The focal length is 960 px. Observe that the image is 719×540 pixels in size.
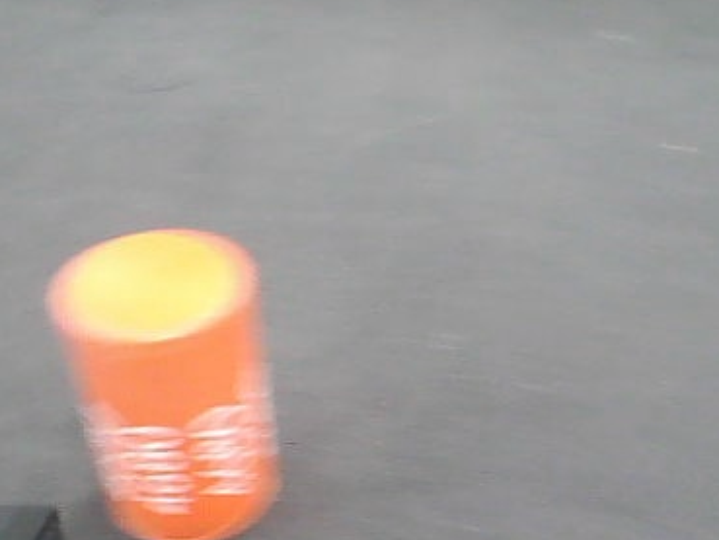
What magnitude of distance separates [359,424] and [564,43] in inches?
12.29

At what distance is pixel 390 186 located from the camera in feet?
1.42

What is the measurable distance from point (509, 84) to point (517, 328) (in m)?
0.19

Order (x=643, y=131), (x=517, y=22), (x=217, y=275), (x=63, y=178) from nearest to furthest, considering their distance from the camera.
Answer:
(x=217, y=275) → (x=63, y=178) → (x=643, y=131) → (x=517, y=22)

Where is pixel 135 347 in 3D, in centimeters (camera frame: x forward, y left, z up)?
(23.1, 5.3, -1.8)

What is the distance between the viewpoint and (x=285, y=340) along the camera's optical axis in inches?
13.83

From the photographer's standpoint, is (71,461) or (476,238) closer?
(71,461)

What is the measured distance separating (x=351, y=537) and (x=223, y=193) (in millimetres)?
190

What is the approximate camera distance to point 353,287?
1.232 feet

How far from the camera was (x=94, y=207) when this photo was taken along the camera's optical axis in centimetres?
41.8

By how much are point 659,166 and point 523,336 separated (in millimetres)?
143

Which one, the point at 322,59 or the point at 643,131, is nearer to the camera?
the point at 643,131

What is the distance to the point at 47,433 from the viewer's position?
31.5 centimetres

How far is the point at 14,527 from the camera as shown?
0.11 m

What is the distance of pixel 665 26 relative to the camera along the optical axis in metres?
0.57

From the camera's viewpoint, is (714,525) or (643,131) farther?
(643,131)

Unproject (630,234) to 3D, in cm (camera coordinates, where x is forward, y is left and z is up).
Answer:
(40.5, -11.4, 1.5)

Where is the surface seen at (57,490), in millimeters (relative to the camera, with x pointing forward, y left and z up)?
(295, 90, -66)

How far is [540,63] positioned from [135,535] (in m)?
0.35

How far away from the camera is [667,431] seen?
0.32 metres

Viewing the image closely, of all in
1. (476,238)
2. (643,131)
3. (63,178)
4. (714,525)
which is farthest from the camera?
(643,131)

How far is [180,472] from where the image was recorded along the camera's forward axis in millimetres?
256

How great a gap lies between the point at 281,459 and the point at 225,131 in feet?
0.69
